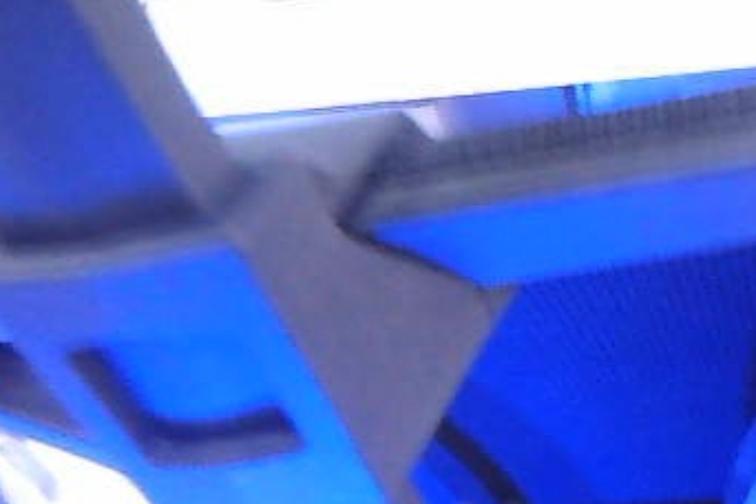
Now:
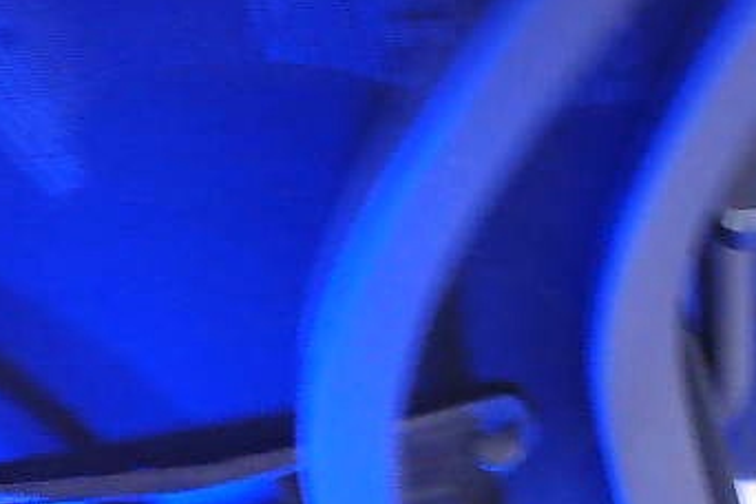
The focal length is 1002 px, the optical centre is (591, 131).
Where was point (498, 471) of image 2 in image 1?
out of view
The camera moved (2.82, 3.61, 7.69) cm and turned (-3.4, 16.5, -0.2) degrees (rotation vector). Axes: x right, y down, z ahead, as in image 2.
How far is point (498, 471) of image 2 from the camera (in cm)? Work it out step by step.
Match in image 1: out of view, so can't triangulate
Estimated depth ~ 48.9 cm
